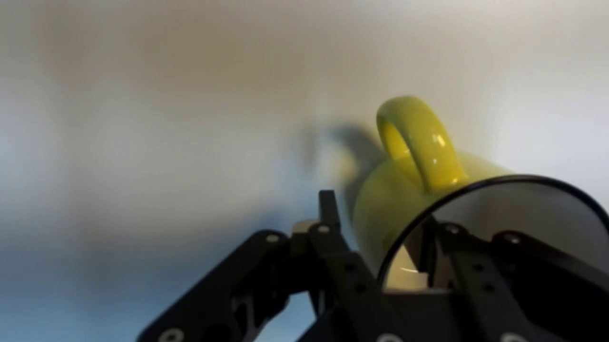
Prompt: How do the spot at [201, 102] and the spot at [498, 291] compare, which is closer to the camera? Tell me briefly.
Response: The spot at [498, 291] is the nearer one.

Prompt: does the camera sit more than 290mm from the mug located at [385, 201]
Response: No.

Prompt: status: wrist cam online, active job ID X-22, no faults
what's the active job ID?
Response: The active job ID is X-22.

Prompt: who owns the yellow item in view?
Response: Can't tell from the photo

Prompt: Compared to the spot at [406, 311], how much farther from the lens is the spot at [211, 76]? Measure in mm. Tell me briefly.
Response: By about 79mm.

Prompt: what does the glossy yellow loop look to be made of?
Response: Glazed ceramic, by the look of it

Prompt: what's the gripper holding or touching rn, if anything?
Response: Looks like a mug, at its rim

